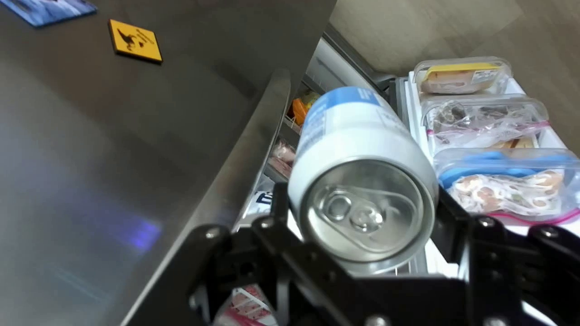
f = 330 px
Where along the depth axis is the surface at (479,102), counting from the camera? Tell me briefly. From the viewpoint of this photo, the surface at (479,102) is 873 millimeters away.
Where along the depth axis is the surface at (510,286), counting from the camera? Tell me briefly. From the viewpoint of this photo, the surface at (510,286) is 83 millimeters away.
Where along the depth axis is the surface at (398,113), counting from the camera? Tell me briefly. From the viewpoint of this photo, the surface at (398,113) is 1119 millimeters away.
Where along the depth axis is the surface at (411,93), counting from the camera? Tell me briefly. From the viewpoint of this photo, the surface at (411,93) is 1139 millimeters away.
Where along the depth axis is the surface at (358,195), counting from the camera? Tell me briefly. From the viewpoint of this photo, the surface at (358,195) is 144 millimeters away.
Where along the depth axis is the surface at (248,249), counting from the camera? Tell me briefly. From the viewpoint of this photo, the surface at (248,249) is 114 millimeters away.
